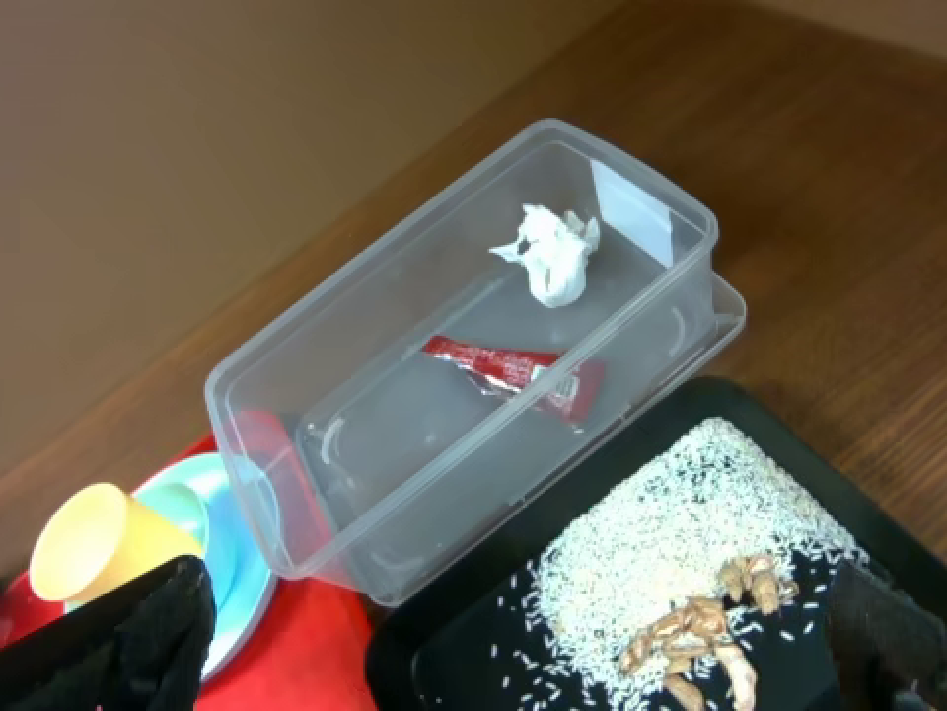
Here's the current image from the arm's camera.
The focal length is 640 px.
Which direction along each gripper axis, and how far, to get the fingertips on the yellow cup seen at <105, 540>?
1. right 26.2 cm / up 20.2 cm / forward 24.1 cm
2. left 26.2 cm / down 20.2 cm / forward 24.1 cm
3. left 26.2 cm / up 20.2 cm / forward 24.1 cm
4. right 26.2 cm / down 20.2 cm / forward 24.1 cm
2
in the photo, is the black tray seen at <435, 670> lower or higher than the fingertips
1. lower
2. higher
1
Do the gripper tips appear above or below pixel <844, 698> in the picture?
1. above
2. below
1
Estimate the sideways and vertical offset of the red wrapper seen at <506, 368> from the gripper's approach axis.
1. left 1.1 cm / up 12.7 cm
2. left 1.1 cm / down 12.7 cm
2
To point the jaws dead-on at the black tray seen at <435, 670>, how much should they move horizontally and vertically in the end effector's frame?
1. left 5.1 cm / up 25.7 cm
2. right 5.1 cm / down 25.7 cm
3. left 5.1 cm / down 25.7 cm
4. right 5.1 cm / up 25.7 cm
3
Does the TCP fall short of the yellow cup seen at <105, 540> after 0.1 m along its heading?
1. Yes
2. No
1
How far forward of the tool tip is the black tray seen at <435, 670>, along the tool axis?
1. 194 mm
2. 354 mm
1
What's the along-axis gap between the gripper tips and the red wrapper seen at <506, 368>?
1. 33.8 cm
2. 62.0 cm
1
